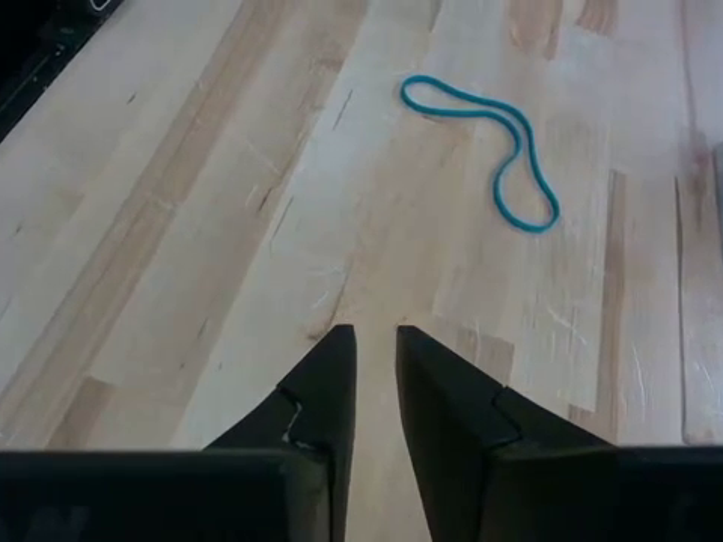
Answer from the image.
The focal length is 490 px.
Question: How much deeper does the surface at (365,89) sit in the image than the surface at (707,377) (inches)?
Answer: ~1.6 inches.

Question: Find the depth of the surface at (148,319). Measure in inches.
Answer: ~8.3 inches.

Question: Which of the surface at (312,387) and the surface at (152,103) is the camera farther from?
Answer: The surface at (152,103).

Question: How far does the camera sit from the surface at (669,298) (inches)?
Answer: ~10.8 inches.

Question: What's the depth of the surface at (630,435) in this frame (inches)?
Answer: ~9.2 inches.

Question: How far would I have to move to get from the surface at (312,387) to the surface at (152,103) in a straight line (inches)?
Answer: ~9.6 inches.

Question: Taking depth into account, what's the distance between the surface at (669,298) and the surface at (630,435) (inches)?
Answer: ~3.3 inches.

